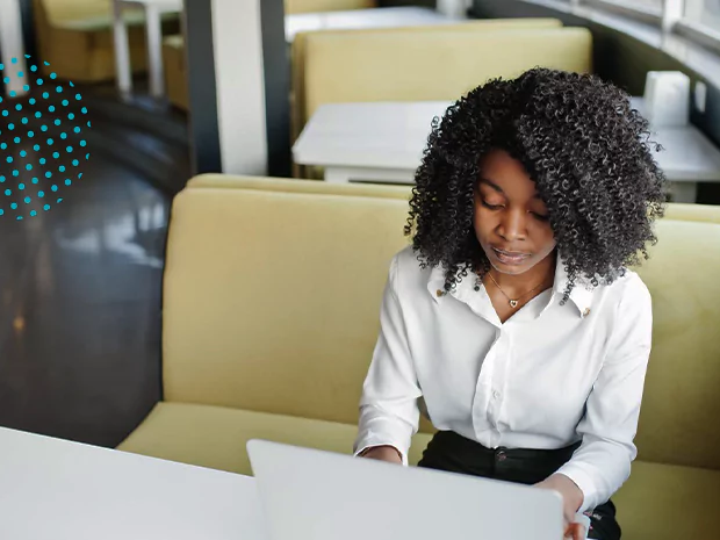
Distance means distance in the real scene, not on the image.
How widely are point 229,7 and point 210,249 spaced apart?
113cm

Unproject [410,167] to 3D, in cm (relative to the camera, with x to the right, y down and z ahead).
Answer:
(13, -26, 228)

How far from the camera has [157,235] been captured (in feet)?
13.4

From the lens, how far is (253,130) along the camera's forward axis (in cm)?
280

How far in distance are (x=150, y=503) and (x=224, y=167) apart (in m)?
1.96

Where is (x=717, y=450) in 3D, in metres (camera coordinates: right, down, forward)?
(0.63, 0.32, 1.57)

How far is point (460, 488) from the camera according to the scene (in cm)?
74

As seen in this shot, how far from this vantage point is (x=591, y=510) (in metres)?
1.23

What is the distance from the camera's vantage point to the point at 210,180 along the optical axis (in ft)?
6.15

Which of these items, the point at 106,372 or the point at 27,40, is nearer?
the point at 106,372

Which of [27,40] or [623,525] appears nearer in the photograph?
[623,525]

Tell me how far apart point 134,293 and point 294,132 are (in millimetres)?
978

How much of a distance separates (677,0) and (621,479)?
2.59 meters

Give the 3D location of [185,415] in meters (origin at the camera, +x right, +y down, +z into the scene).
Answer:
(-0.34, 0.29, 1.79)

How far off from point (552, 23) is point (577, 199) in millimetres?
2954

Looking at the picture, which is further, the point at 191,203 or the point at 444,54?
the point at 444,54

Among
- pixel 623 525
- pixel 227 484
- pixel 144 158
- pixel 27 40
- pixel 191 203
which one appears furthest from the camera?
pixel 27 40

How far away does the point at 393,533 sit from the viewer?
2.52 ft

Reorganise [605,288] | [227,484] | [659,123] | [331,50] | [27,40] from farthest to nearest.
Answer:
[27,40]
[331,50]
[659,123]
[605,288]
[227,484]

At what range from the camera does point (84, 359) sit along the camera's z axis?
2.91 metres

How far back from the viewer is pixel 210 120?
277 cm

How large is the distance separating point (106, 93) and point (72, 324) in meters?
4.18

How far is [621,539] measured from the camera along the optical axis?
1.45m
